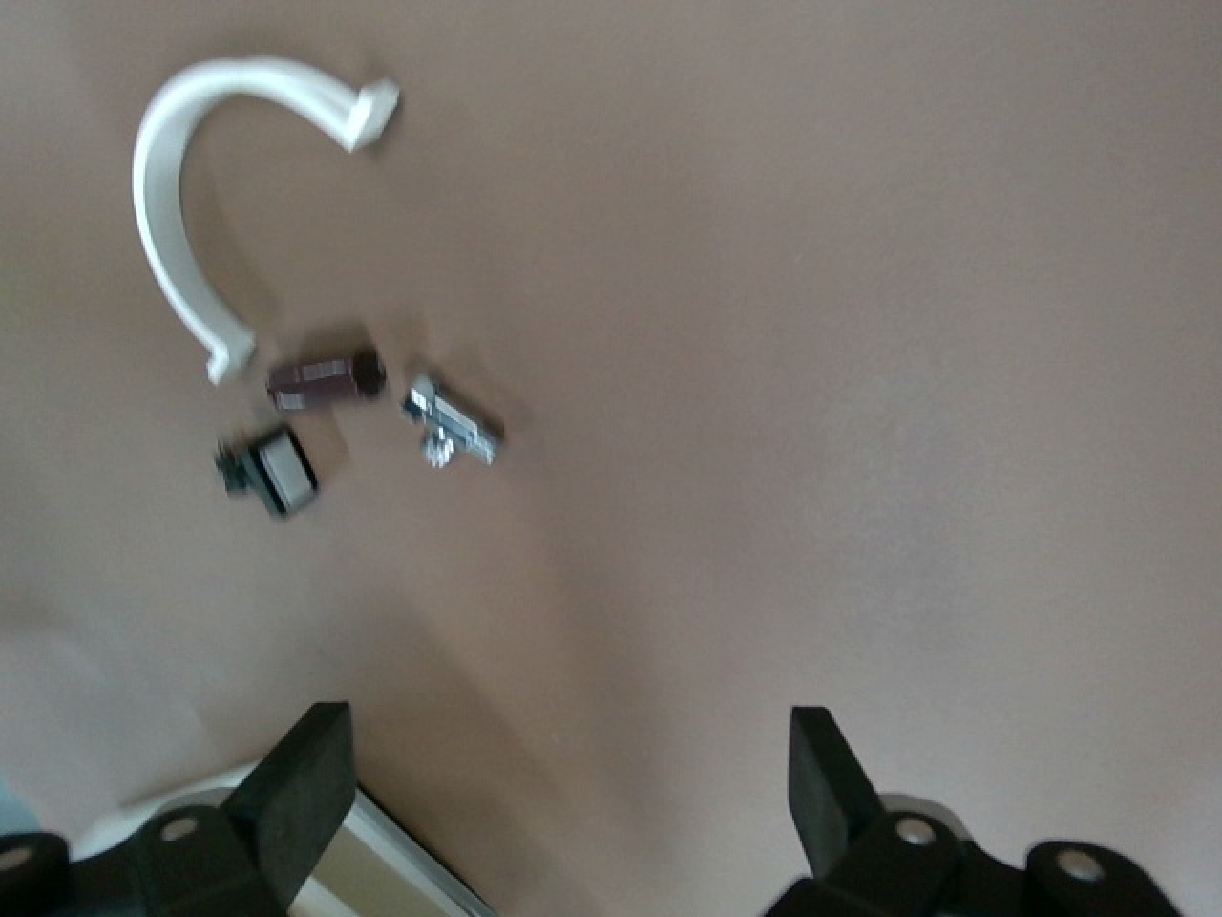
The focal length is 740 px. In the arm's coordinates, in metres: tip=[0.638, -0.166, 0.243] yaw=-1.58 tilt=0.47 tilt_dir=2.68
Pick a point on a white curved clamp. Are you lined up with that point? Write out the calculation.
White curved clamp: at (350, 115)
Where the gripper would land: (699, 356)
Error right in the picture ≈ -0.161 m
Error up in the picture ≈ 0.114 m
Picture right, in the arm's axes = (cos(yaw), sin(yaw)) = (cos(-1.58), sin(-1.58)) = (-0.009, -1.000)
Picture up, in the arm's axes = (-sin(yaw), cos(yaw)) = (1.000, -0.009)
Move = error right · picture right + error up · picture up = -0.161 · (-0.009, -1.000) + 0.114 · (1.000, -0.009) = (0.115, 0.160) m
Target = tip + move = (0.638, -0.166) + (0.115, 0.160) = (0.753, -0.006) m
Length of the move = √(0.115² + 0.160²) = 0.197 m
Lined up (within 0.02 m)? 0.197 ≥ 0.02, so no
